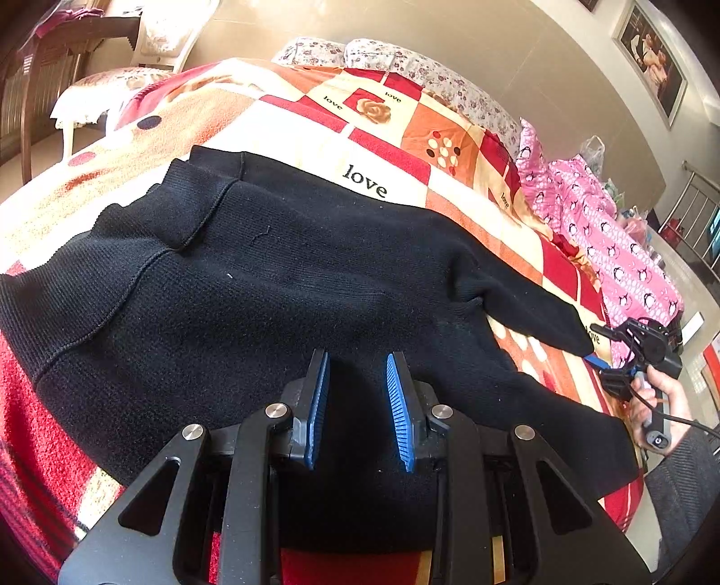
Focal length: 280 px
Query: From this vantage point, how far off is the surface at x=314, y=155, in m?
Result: 0.283 m
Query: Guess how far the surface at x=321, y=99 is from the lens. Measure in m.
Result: 0.537 m
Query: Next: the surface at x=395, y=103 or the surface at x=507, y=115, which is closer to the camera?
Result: The surface at x=395, y=103
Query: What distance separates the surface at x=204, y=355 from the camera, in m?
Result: 0.104 m
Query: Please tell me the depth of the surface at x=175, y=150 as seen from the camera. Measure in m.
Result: 0.205 m
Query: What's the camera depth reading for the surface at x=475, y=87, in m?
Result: 0.789 m
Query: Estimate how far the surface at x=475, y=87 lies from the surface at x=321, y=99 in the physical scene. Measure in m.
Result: 0.698 m
